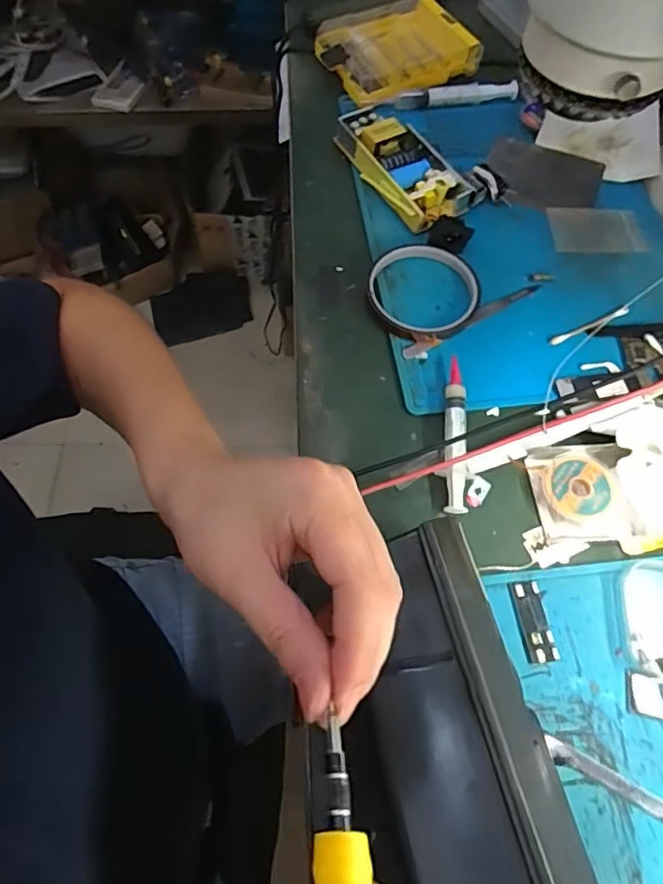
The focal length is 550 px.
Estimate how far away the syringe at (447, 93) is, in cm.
54.0
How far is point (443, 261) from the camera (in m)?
0.425
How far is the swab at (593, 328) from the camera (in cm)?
42.1
